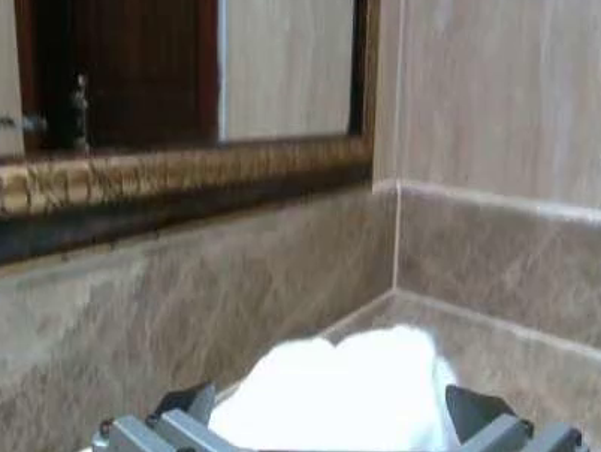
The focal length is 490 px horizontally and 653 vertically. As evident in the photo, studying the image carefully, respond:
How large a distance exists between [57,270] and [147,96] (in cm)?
87.6

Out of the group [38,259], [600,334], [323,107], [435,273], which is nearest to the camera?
[38,259]

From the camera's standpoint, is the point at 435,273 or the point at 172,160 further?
the point at 435,273

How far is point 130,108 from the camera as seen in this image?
1194 millimetres

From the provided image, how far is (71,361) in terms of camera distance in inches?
13.19

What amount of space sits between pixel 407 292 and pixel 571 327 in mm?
208

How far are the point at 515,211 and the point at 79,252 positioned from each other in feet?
1.599

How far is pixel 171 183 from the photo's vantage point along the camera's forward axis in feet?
1.235

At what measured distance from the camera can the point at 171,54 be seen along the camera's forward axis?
1.067 meters

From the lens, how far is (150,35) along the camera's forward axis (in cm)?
111.7

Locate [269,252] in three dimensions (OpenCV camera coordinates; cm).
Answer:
(-3.0, 1.9, 48.3)

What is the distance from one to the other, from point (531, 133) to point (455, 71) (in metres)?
0.115

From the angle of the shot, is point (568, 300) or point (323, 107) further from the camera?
point (323, 107)

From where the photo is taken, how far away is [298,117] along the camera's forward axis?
0.785 m

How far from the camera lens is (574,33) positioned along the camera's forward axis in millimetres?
550

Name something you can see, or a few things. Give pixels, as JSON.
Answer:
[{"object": "towel", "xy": [338, 388]}]

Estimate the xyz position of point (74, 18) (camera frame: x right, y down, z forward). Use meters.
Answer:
(-0.601, -0.412, 1.296)

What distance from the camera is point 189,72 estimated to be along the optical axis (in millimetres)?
1013
